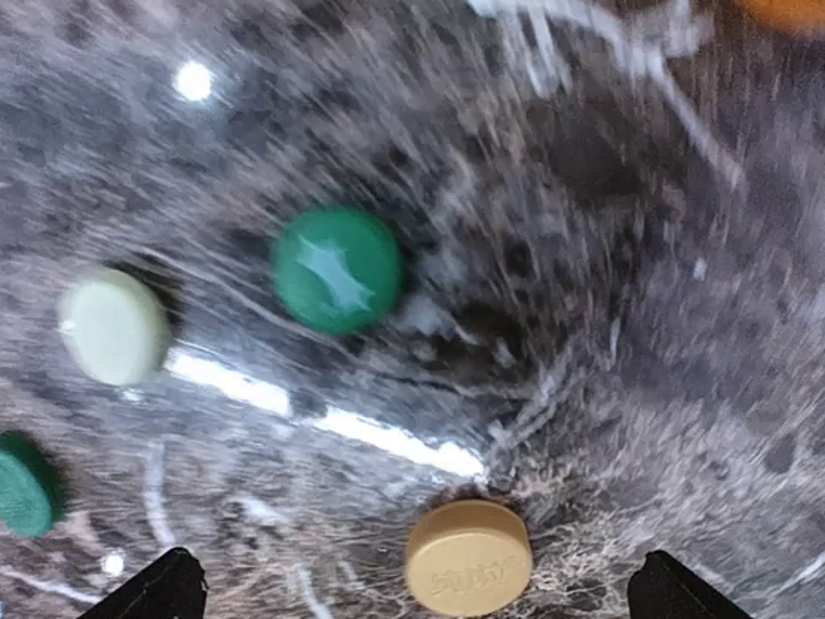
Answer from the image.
> How far past the fingertips, in the pointing direction, is the green cap at (337, 264)? No need to be exact.
5cm
> How far past the fingertips, in the pointing direction, is the tan cap at (469, 551)? No need to be exact.
3cm
> How far past the fingertips, in the pointing direction, is the orange bottle at (785, 0)? No need to be exact.
5cm
> Estimate how far the orange bottle at (785, 0) sits to the left or right of the gripper tips. No need to be exact.
Right: 9cm
> Does the extended centerline of the gripper come within 3.1cm of the green cap at (337, 264)? (yes/no)
No
